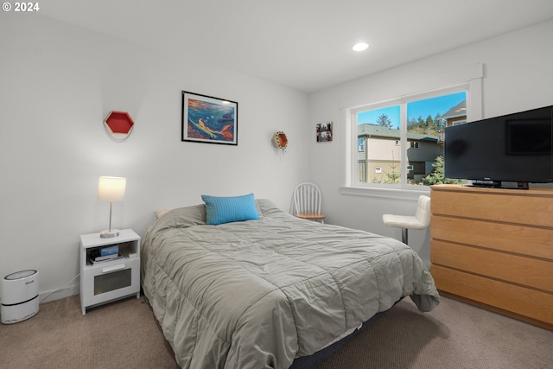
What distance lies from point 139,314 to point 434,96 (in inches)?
150

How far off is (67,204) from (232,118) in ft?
6.56

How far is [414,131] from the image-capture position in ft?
11.1

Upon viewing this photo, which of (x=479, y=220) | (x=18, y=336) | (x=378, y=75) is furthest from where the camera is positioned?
(x=378, y=75)

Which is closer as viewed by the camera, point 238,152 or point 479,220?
point 479,220

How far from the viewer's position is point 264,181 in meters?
3.88

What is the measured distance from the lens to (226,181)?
136 inches

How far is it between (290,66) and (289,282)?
9.26 ft

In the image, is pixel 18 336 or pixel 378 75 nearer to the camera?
pixel 18 336

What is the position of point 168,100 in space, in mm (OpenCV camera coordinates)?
(-1221, -951, 2984)

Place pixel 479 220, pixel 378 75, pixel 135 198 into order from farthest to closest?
pixel 378 75 > pixel 135 198 > pixel 479 220

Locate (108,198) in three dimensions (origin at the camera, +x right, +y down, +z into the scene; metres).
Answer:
(-1.47, 0.12, 2.30)

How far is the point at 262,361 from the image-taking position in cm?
105

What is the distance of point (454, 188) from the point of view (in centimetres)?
239

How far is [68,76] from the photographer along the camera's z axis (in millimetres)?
2395

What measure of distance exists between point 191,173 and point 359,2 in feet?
7.84

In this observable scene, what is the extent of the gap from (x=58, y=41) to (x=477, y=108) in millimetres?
4053

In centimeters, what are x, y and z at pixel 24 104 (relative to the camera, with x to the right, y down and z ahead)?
(-212, -68, 222)

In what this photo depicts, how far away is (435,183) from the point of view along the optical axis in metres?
3.26

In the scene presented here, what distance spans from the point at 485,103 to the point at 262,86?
265 centimetres

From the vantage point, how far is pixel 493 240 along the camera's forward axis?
2.19 m

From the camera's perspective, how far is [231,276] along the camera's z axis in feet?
4.68
